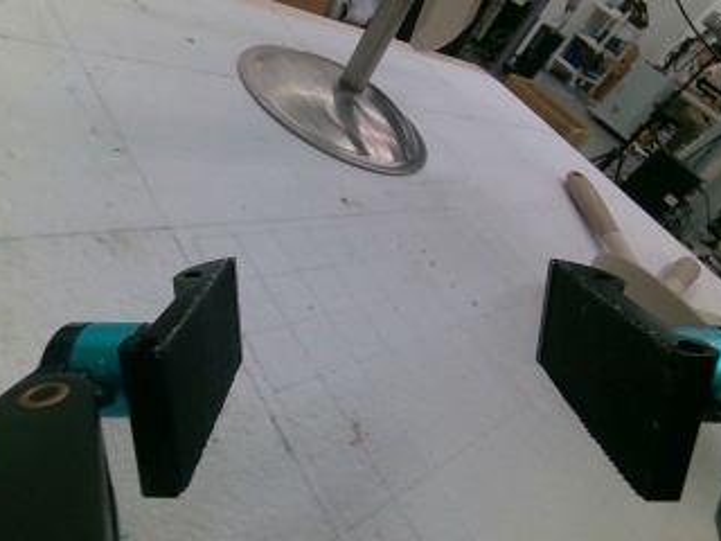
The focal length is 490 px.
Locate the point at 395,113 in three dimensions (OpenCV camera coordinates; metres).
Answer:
(0.027, -0.122, 0.382)

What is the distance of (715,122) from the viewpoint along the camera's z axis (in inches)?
128.88

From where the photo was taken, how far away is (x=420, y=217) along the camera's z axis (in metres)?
0.303

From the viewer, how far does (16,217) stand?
158 mm

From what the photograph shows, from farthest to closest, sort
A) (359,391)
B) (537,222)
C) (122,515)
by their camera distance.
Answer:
(537,222) > (359,391) > (122,515)

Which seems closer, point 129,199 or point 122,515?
point 122,515

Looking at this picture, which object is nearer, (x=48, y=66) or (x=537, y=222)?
(x=48, y=66)

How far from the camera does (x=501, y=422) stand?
210 mm

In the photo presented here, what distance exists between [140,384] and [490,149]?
458 mm

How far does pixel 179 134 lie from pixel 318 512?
185mm

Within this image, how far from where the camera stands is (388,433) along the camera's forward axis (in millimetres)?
175

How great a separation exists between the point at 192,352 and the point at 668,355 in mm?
71

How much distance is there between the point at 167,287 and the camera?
0.559 feet

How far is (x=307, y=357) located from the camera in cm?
18.0

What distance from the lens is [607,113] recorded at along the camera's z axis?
3766 millimetres

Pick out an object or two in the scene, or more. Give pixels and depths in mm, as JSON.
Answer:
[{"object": "wooden handle", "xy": [604, 222], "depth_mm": 442}]

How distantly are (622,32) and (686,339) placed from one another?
4.627 metres

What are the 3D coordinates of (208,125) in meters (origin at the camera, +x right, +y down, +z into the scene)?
(-0.081, -0.077, 0.255)
